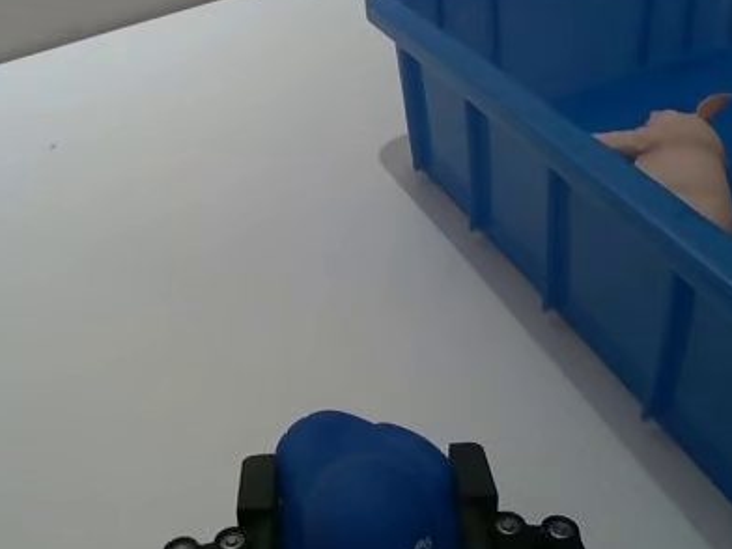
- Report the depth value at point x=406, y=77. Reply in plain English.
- It's roughly 25.3 cm from the lens.
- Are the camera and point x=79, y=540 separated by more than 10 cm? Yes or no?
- Yes.
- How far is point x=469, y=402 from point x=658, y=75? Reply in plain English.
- My estimate is 18.6 cm.
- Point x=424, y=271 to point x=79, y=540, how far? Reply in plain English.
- It comes to 13.0 cm.
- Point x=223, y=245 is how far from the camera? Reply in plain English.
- Approximately 26.6 cm.
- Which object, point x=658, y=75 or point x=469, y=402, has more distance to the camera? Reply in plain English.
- My answer is point x=658, y=75.
